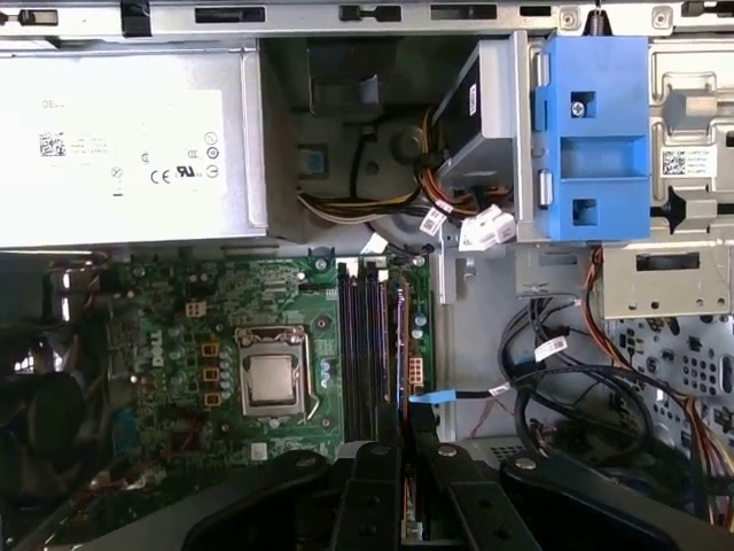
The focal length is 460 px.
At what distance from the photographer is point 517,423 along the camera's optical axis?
1.015ft

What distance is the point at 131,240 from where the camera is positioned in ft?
0.619

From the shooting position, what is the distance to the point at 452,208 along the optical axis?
0.308 meters

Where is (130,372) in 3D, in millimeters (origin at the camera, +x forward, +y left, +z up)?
(332, 175, -68)

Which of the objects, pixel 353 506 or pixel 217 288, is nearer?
pixel 353 506

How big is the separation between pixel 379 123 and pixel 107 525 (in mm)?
325

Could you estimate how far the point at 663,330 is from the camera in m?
0.304

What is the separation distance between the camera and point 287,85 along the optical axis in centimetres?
25.8

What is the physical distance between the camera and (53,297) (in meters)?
0.271

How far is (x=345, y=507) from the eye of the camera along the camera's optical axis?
8.5cm

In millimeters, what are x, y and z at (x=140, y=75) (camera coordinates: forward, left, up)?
(185, 94, 85)

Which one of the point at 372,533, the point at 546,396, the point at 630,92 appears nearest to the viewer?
the point at 372,533

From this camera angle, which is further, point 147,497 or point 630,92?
point 147,497

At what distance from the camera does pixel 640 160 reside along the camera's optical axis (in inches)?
7.38

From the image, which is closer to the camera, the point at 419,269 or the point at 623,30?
the point at 623,30

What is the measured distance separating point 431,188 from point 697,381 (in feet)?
0.668

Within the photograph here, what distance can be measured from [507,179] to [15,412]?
11.87 inches

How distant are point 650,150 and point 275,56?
17.2cm

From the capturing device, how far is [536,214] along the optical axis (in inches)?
7.59

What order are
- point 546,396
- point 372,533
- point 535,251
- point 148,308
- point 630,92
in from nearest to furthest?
point 372,533 → point 630,92 → point 535,251 → point 148,308 → point 546,396

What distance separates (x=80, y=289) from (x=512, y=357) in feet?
1.029

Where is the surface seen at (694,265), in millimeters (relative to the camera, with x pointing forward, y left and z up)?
(197, -143, 6)

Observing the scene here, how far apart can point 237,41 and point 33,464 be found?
217 millimetres
